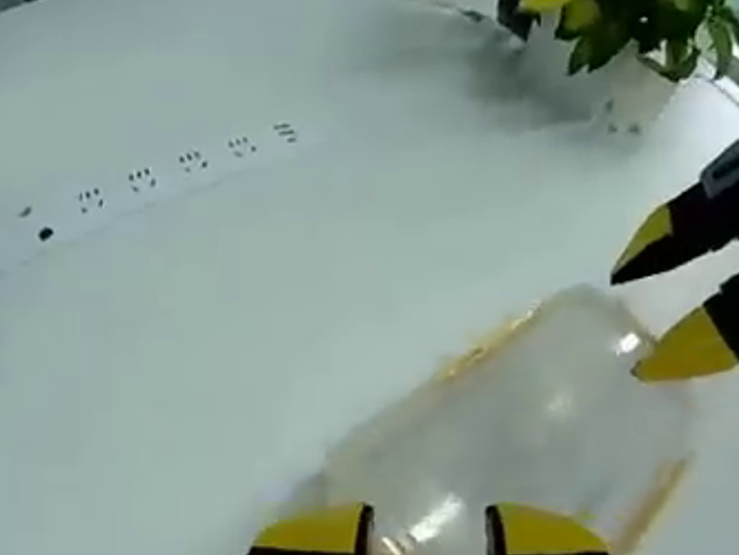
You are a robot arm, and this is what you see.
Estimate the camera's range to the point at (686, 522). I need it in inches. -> 8.6
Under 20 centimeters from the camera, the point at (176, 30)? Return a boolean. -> False
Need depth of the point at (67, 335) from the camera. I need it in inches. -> 9.0
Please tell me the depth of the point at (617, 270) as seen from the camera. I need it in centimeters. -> 21.7
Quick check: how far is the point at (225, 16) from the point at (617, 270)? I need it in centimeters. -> 55.3
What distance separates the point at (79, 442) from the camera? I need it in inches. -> 7.7
